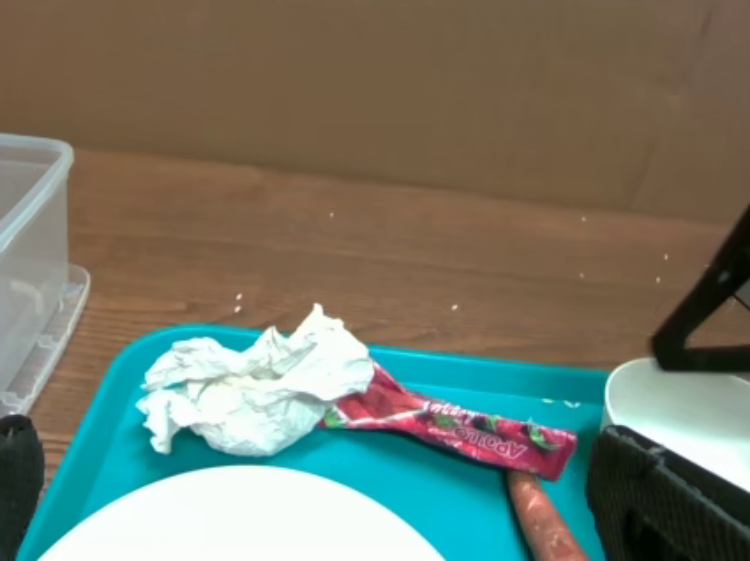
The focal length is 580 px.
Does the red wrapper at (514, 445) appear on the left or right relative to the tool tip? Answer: Right
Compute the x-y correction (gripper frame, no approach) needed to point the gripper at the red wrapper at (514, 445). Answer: 3.9 in right, 5.6 in down
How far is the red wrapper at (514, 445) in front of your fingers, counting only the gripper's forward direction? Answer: 5.5 in
